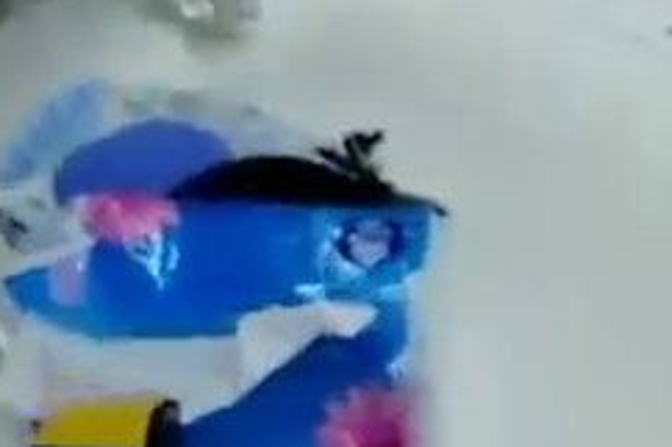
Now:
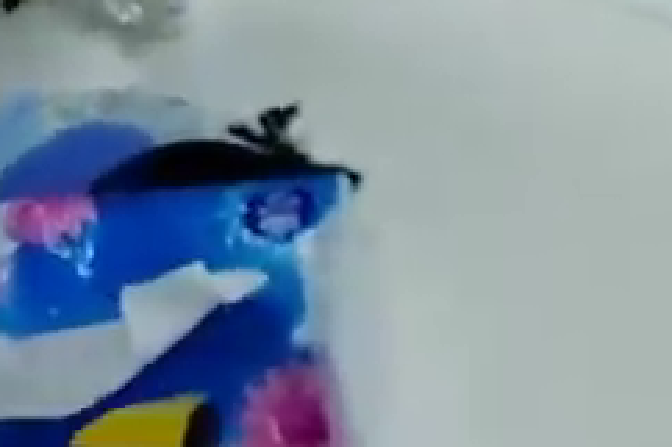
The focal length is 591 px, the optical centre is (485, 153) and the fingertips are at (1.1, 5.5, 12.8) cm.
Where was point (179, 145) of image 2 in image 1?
[263, 160]
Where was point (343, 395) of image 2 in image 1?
[420, 420]
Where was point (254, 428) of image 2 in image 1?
[331, 443]
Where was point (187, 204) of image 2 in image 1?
[271, 220]
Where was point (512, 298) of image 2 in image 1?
[580, 340]
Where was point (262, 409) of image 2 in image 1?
[341, 425]
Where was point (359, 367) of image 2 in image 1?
[436, 395]
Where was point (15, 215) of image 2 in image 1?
[93, 210]
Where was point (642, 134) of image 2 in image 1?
out of view
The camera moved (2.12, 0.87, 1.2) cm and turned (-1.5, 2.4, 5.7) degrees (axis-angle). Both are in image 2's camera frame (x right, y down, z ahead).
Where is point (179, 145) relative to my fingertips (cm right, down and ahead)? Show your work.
In image 1: (263, 160)
Lens distortion: too large to triangulate
Estimated depth ≈ 21.2 cm
Right of the camera ≈ -12.2 cm
Down from the camera ≈ -0.3 cm
Offset = (right, down, depth) − fingertips = (-12.2, -0.3, 21.2) − (1.1, 5.5, 12.8) = (-13.3, -5.8, 8.4) cm
Between the fingers? no
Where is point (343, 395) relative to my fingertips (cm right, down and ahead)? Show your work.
In image 1: (420, 420)
Lens distortion: too large to triangulate
Estimated depth ≈ 16.0 cm
Right of the camera ≈ -4.2 cm
Down from the camera ≈ 7.2 cm
Offset = (right, down, depth) − fingertips = (-4.2, 7.2, 16.0) − (1.1, 5.5, 12.8) = (-5.3, 1.7, 3.2) cm
Between the fingers? no
